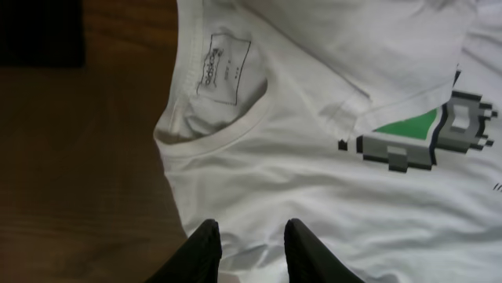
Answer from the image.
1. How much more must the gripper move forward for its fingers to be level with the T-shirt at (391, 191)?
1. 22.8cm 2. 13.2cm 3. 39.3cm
2. 13.2cm
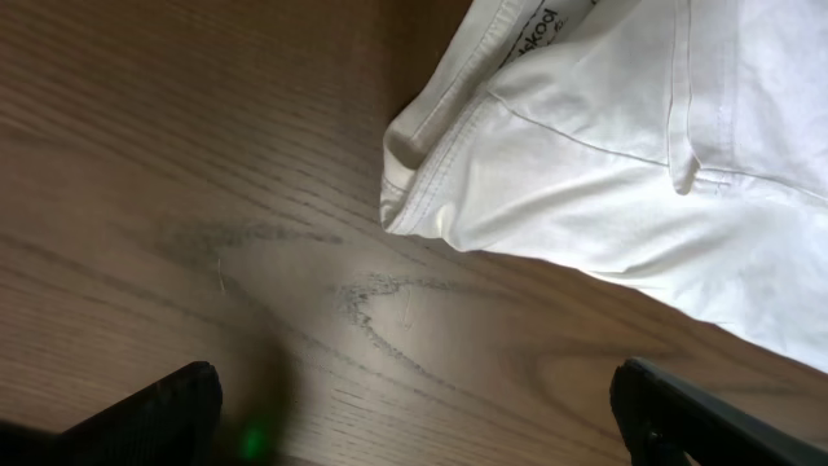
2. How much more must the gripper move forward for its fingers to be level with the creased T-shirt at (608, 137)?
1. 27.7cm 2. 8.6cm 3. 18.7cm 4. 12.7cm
4. 12.7cm
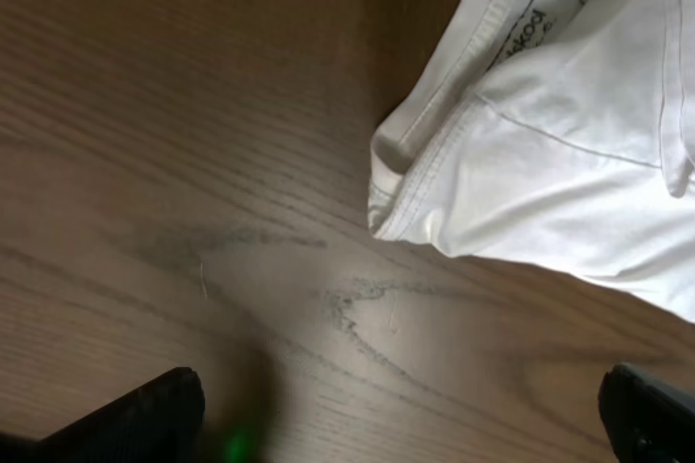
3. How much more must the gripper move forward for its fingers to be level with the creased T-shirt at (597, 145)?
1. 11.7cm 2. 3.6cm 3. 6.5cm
1. 11.7cm
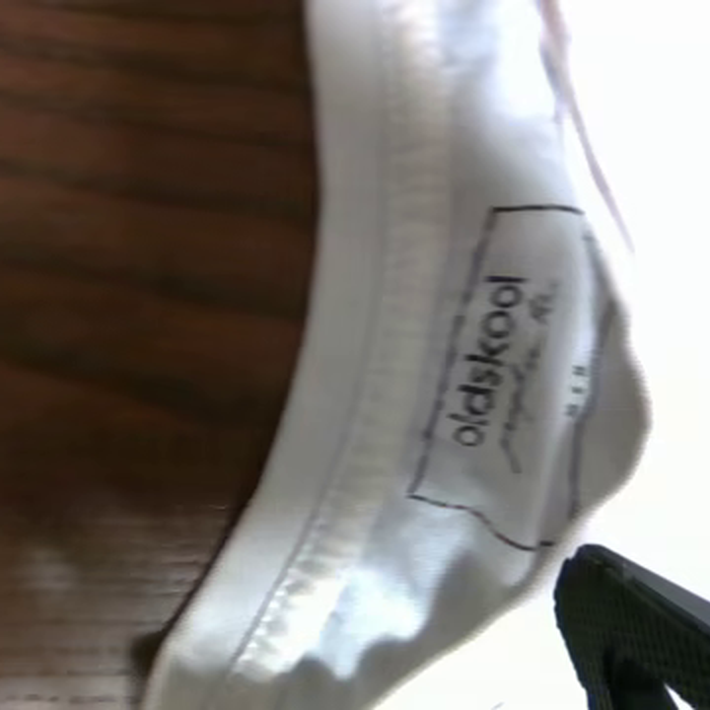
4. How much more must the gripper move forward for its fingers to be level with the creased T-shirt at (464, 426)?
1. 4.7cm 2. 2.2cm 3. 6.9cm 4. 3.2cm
4. 3.2cm
